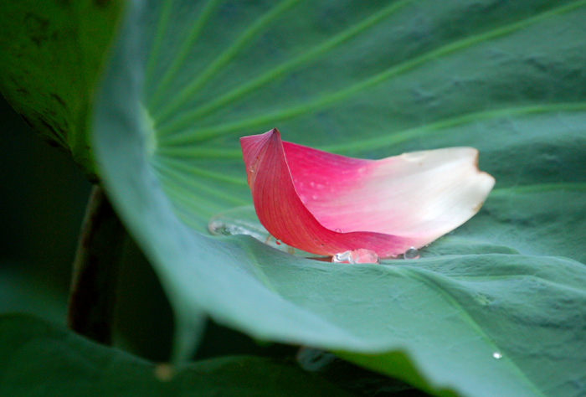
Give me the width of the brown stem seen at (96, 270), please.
0.015 m

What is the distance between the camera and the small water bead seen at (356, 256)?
0.286 m

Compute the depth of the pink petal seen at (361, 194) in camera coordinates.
0.308 m

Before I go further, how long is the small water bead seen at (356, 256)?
0.016 m

